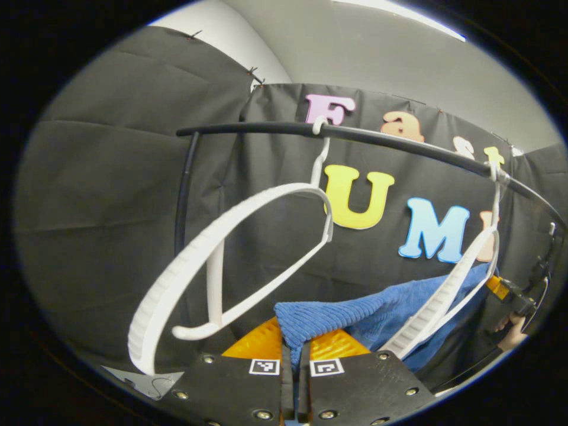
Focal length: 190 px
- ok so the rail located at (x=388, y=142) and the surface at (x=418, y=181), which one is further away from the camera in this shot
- the surface at (x=418, y=181)
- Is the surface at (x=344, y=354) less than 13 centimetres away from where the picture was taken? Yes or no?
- yes
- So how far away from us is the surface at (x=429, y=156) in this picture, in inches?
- about 6.3 inches
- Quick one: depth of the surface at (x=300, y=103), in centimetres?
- about 93.0 centimetres
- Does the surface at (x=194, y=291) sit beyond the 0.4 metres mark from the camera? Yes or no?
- yes
